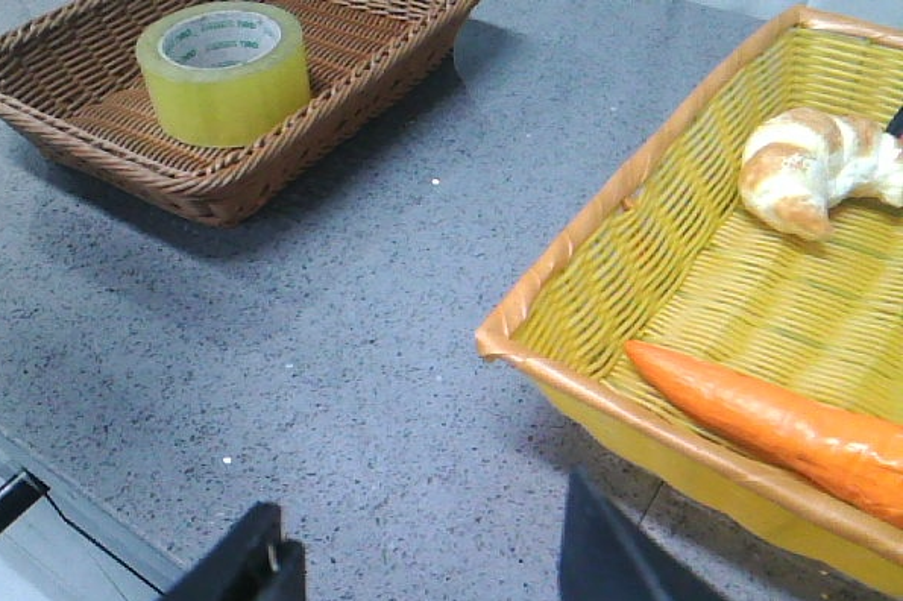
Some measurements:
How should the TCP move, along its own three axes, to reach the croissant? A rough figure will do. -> The fingertips need to go 22 cm right, 2 cm up and 33 cm forward.
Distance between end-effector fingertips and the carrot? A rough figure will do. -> The gap is 25 cm.
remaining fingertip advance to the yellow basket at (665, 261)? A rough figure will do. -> It's 30 cm.
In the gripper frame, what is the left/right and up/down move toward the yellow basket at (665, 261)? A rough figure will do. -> The alignment correction needed for the yellow basket at (665, 261) in the end effector's frame is 13 cm right and 3 cm down.
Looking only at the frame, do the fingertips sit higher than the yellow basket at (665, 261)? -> No.
